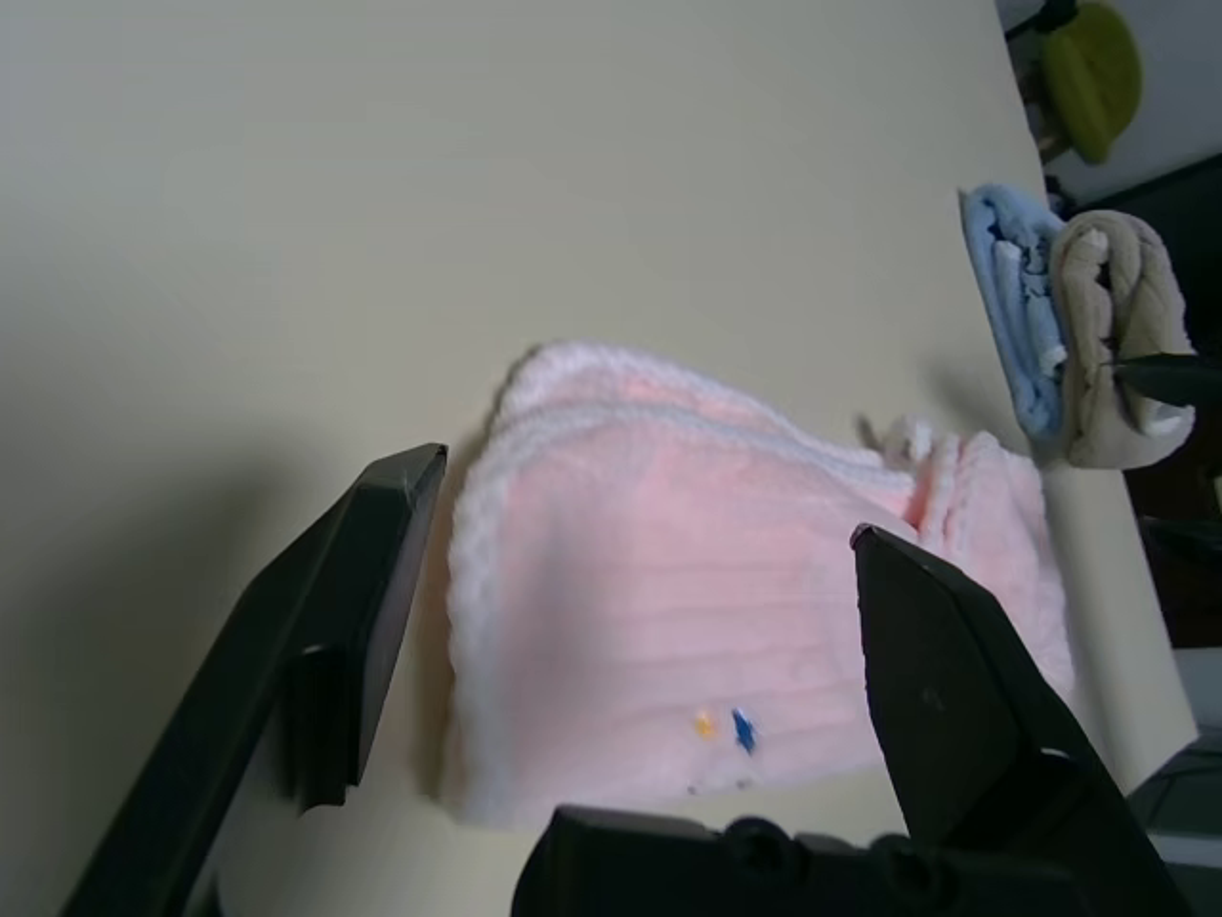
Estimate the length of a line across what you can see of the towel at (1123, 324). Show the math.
Physical size ≈ 15.7 cm
Edges: (1115, 213), (1134, 467)
Size in pixels = √((1134 - 1115)² + (467 - 213)²) = 255 px
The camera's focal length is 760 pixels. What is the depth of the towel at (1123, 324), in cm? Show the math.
Distance = focal length × physical size / size in pixels = 760 × 15.7 / 255 = 46.8 cm
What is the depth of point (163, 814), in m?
0.061
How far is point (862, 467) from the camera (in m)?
0.317
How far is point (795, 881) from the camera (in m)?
0.061
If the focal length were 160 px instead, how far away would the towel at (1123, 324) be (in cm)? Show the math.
Distance = focal length × physical size / size in pixels = 160 × 15.7 / 255 = 9.9 cm
